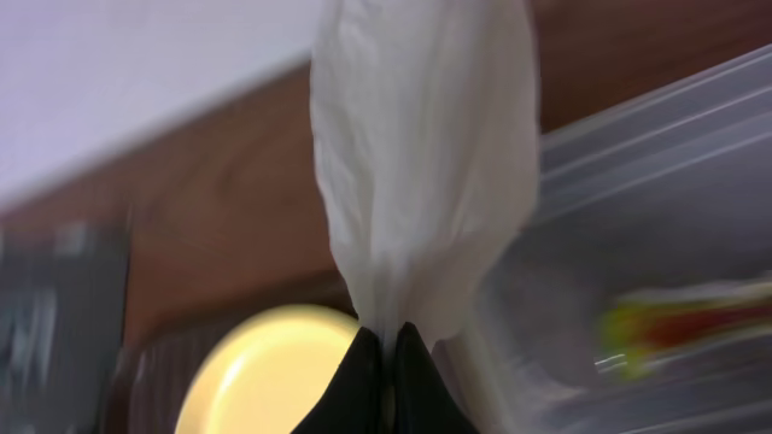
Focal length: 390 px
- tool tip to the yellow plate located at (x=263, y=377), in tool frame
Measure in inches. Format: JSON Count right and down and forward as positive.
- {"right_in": -3.6, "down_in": 6.4, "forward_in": 5.7}
